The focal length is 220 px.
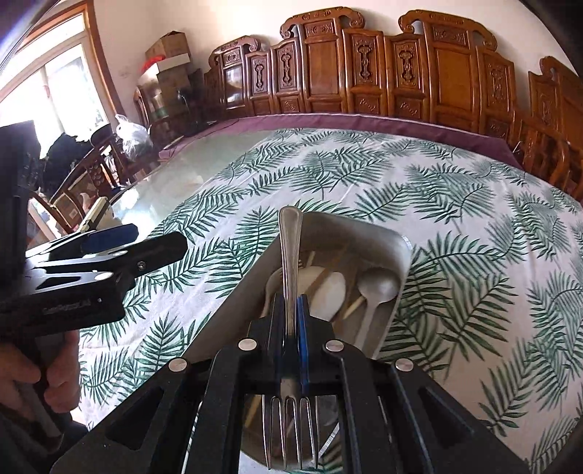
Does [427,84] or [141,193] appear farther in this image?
[427,84]

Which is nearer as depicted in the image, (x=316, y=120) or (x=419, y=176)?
(x=419, y=176)

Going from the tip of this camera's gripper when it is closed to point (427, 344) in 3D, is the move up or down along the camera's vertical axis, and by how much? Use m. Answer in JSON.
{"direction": "down", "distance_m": 0.050}

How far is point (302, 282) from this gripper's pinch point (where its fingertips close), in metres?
0.08

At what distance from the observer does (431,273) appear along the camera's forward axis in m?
0.20

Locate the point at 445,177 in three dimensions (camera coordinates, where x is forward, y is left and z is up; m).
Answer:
(0.314, -0.273, 0.121)

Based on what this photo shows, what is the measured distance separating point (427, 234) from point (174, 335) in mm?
323

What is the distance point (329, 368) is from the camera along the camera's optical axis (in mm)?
72

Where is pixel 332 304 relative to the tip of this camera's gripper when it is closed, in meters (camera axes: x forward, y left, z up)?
(0.063, -0.037, -0.015)

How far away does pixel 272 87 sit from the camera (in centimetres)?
116.1

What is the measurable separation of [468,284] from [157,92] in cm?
203.3

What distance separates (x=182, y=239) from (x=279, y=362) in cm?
9.6

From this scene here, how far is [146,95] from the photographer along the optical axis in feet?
3.98

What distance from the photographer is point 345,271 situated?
0.23m

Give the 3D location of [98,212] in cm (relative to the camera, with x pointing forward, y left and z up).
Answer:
(41.4, 49.0, 8.6)

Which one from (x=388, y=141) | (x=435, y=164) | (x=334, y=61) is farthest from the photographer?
(x=334, y=61)

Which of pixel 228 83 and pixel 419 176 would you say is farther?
pixel 228 83

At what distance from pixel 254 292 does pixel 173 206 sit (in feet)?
1.09

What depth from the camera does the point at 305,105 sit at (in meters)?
1.13

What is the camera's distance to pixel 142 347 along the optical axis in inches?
8.12

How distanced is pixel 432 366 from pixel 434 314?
2.02 inches

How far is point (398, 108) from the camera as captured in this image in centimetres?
86.1

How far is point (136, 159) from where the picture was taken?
4.296ft

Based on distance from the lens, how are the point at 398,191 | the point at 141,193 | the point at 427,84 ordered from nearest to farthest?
the point at 398,191 → the point at 141,193 → the point at 427,84

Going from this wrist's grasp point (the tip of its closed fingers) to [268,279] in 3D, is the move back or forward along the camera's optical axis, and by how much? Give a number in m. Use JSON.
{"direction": "forward", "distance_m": 0.085}

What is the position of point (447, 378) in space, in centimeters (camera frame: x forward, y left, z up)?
(13.1, -13.4, -11.2)

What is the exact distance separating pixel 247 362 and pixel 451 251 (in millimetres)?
254
